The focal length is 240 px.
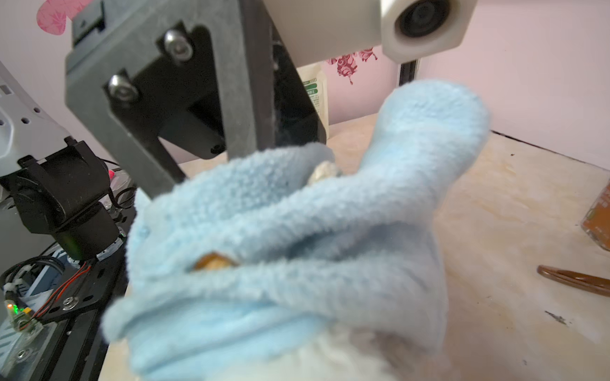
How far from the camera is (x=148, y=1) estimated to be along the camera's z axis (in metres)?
0.065

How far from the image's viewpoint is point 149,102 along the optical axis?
75 mm

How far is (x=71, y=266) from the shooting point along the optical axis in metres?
0.314

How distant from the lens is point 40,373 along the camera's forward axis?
217 mm

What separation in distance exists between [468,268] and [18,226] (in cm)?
72.4

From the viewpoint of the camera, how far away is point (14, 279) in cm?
30.4

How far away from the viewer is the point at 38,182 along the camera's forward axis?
0.231 metres

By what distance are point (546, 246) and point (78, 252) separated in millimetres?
563

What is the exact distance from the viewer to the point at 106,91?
0.224 feet

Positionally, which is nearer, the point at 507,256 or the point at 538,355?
the point at 538,355

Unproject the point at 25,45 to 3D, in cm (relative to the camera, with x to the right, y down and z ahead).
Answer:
(-54.4, -26.4, 42.2)

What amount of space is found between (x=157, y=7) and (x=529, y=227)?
1.368ft

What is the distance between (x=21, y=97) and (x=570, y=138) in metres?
0.802

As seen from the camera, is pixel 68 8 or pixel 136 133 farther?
pixel 68 8

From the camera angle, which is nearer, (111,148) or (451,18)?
(111,148)

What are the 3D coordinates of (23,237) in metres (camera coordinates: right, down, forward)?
(-0.494, 0.077, 0.389)

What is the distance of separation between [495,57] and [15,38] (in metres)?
0.969

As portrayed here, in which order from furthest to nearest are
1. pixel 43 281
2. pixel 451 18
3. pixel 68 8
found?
pixel 68 8 → pixel 43 281 → pixel 451 18

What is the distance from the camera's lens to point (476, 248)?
294 millimetres

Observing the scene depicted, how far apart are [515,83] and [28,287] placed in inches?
35.01

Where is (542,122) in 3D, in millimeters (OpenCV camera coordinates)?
(456, -124, 479)

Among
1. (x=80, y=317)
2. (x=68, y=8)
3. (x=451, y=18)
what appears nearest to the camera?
(x=451, y=18)

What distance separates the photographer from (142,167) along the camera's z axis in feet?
0.222
